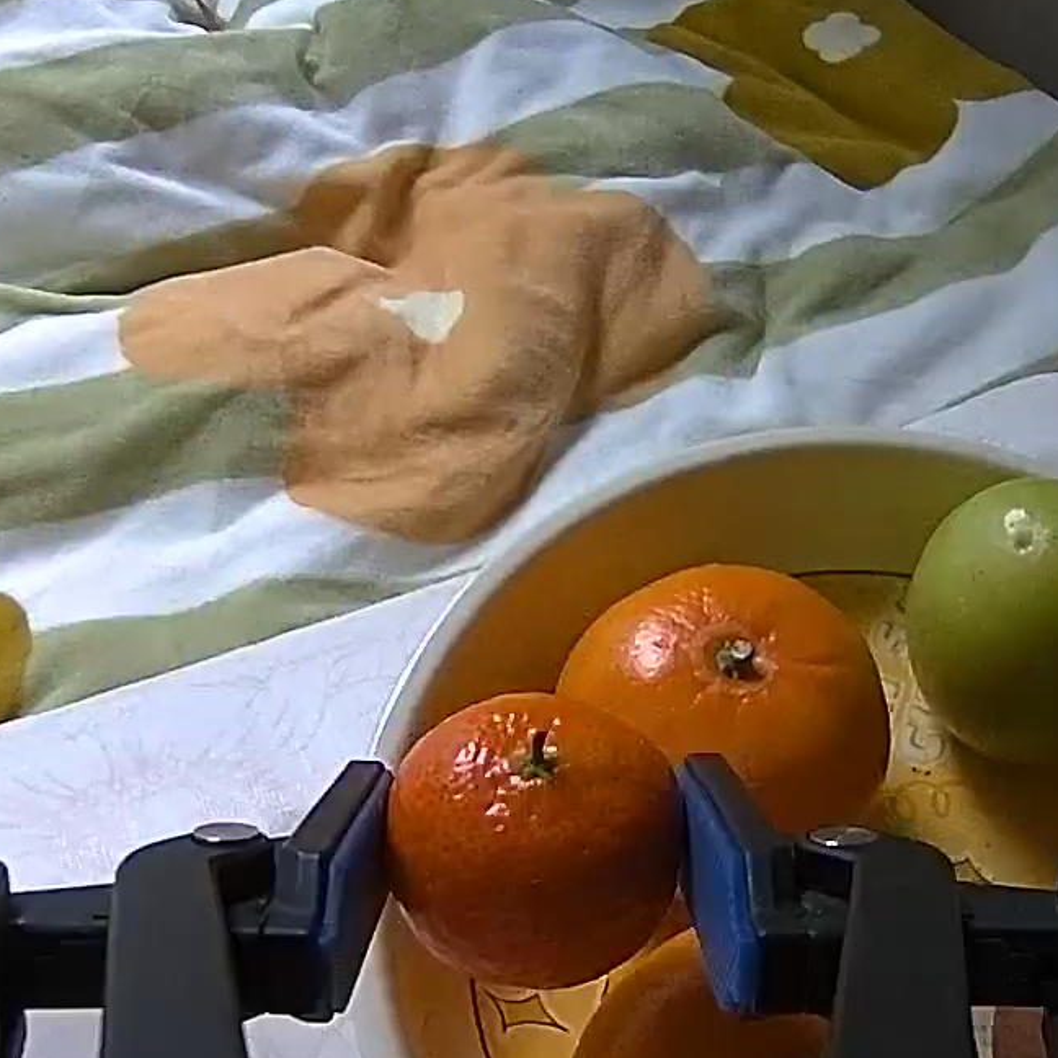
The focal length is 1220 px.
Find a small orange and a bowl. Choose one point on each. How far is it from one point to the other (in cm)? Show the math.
Small orange: at (531, 838), depth ~ 12.8 cm
Bowl: at (722, 479), depth ~ 24.6 cm
Difference in the image plane ~ 5.7 cm
Depth difference = 24.6 - 12.8 = 11.8 cm
Total distance = sqrt(difference in the image plane**2 + depth difference**2) = sqrt(5.7**2 + 11.8**2) = 13.1 cm
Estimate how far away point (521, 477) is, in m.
0.536
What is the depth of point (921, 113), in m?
0.693
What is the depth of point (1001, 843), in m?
0.221
